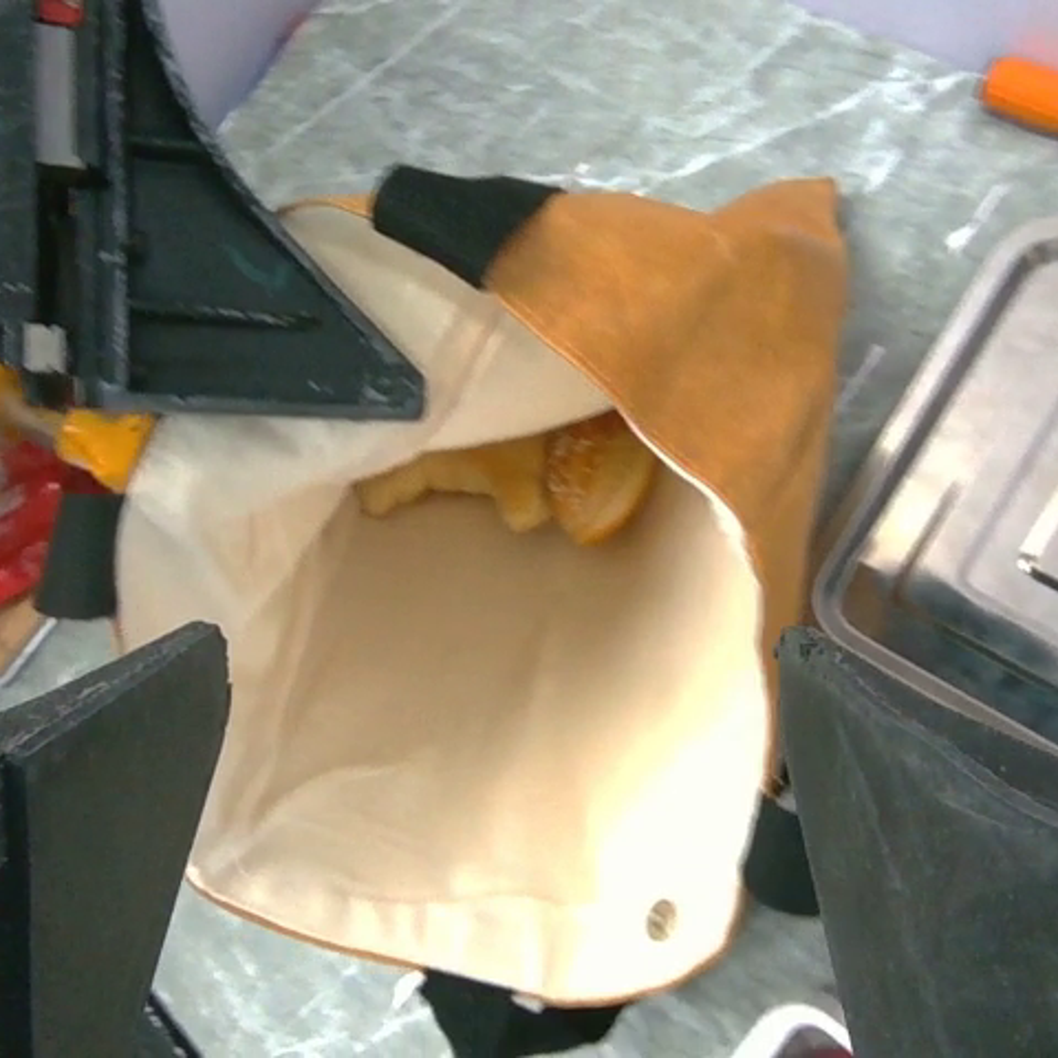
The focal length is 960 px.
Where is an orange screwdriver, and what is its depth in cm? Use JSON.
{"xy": [1032, 93], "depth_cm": 49.1}
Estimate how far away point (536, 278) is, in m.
0.22
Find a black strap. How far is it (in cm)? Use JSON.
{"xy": [448, 219], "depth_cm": 21.7}
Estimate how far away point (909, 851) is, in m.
0.10
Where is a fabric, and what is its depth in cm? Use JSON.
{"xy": [499, 750], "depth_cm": 38.2}
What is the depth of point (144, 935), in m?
0.12
